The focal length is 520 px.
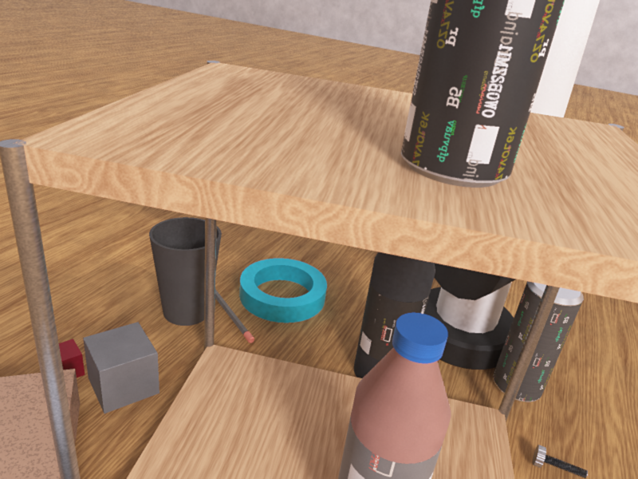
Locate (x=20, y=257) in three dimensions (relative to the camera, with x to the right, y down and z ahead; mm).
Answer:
(-138, 8, 240)

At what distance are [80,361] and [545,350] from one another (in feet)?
1.503

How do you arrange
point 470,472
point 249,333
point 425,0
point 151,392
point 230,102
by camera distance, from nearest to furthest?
point 230,102, point 470,472, point 151,392, point 249,333, point 425,0

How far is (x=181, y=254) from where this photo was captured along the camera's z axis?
0.543 m

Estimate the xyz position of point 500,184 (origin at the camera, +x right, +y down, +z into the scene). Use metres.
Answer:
(0.085, -0.026, 0.243)

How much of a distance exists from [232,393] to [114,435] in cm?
10.8

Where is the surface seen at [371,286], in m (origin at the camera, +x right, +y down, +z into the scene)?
(0.051, 0.046, 0.511)

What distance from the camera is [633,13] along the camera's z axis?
7.454 ft

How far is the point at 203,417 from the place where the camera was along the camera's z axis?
468 millimetres

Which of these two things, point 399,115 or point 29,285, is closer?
point 29,285

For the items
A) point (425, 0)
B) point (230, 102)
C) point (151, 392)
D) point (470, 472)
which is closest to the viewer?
point (230, 102)

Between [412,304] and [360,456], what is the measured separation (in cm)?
19.5

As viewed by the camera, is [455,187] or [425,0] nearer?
[455,187]

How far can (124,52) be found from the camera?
1.923 m

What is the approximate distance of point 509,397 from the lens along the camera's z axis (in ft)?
1.648

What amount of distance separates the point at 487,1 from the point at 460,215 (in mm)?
81

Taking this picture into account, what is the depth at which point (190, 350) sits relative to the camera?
0.566 m

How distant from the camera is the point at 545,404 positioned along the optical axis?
55.6 centimetres

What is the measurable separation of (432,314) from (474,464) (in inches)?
7.59

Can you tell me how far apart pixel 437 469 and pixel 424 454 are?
15.9cm

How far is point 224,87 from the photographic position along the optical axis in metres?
0.347

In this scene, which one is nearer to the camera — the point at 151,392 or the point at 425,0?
the point at 151,392

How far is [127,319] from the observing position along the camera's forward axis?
1.967ft
